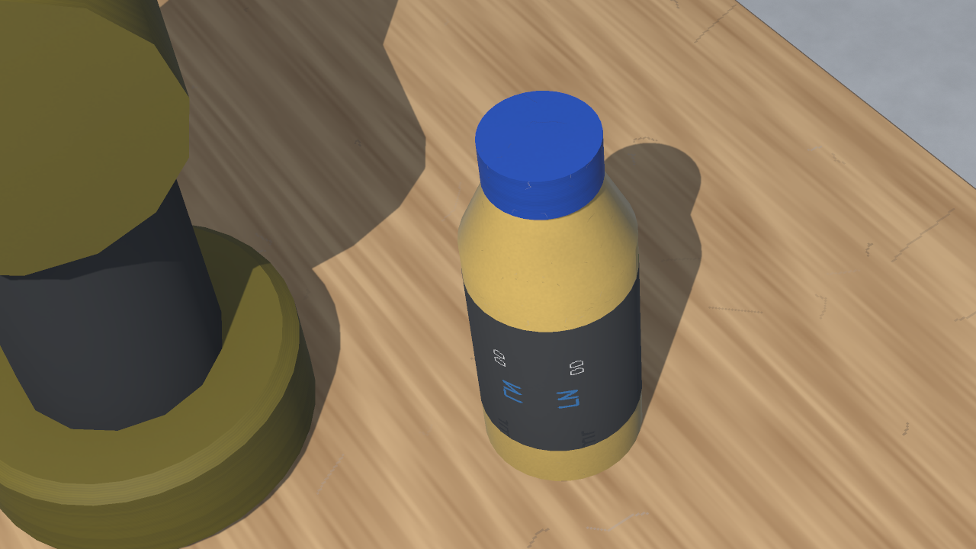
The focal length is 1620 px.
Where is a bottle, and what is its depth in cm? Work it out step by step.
Position in the image: (552, 290)
Edges: (464, 288), (639, 283)
Apparent size = √((639 - 464)² + (288 - 283)²) = 175 px
True size ≈ 4.4 cm
Distance from the camera = focal length · true size / apparent size = 1620 · 4.4 / 175 = 40.7 cm
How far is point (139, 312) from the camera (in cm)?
40.5
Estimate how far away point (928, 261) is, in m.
0.490
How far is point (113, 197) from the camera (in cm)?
35.5
